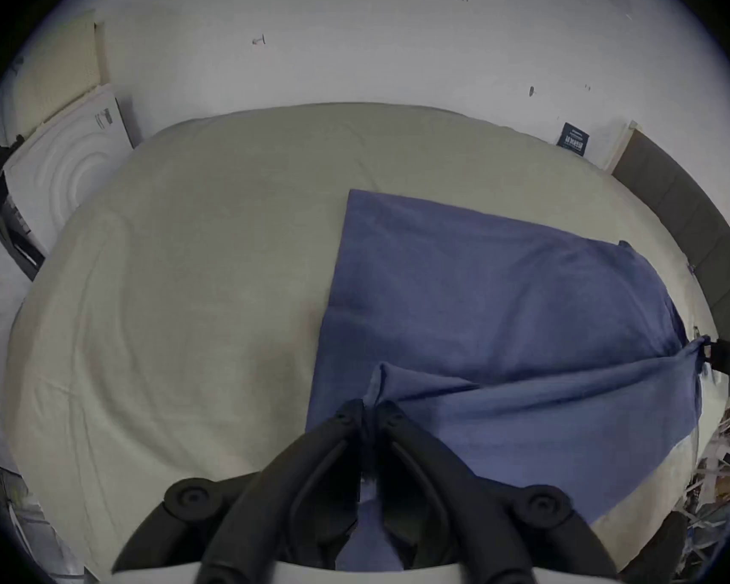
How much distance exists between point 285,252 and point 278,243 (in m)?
0.015

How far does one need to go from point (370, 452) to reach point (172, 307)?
0.652 ft

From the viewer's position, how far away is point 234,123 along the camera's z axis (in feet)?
1.635

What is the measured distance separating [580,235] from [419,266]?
1.025 feet

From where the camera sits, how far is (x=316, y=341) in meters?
0.162

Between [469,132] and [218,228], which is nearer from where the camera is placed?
[218,228]

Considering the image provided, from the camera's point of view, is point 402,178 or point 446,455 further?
point 402,178

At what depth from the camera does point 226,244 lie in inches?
8.36

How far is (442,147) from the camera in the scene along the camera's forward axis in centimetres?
39.3

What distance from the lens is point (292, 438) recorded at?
0.407 feet

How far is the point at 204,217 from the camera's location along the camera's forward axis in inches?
9.32

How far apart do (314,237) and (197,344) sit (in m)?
0.138

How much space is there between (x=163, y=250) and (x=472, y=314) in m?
0.318

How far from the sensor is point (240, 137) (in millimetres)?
404

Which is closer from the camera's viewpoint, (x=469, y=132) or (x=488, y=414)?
(x=488, y=414)

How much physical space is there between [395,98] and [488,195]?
65.0cm

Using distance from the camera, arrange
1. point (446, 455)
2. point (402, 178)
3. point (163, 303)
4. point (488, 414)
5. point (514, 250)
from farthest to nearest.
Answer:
point (402, 178) → point (514, 250) → point (163, 303) → point (488, 414) → point (446, 455)

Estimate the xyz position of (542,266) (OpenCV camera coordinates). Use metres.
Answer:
(0.184, -0.029, 0.207)

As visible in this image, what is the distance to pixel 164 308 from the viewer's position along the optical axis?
0.168 metres

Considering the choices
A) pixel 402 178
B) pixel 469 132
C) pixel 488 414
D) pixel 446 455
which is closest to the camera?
pixel 446 455

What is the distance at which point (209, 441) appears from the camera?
116mm

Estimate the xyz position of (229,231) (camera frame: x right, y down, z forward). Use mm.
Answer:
(-142, -64, 223)

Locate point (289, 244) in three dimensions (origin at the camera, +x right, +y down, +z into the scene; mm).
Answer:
(-69, -44, 213)
